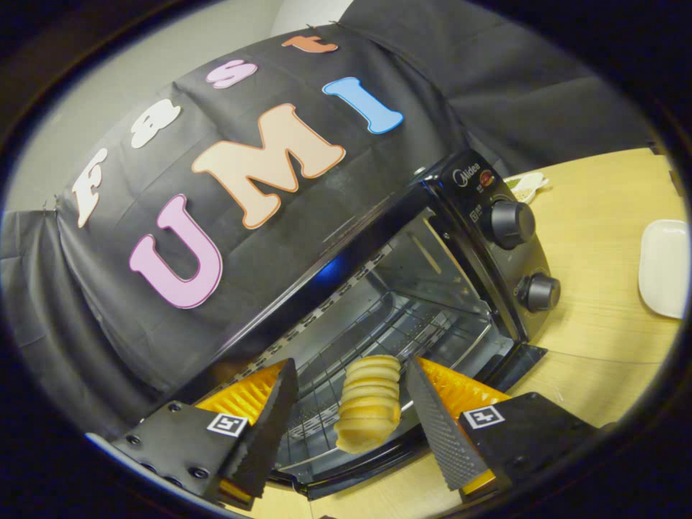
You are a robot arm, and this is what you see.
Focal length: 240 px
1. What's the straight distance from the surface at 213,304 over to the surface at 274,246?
roughly 0.248m
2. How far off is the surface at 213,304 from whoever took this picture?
roughly 0.552m
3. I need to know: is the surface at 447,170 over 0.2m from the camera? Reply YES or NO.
NO
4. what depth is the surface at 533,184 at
roughly 0.372m
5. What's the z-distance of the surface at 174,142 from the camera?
roughly 0.489m
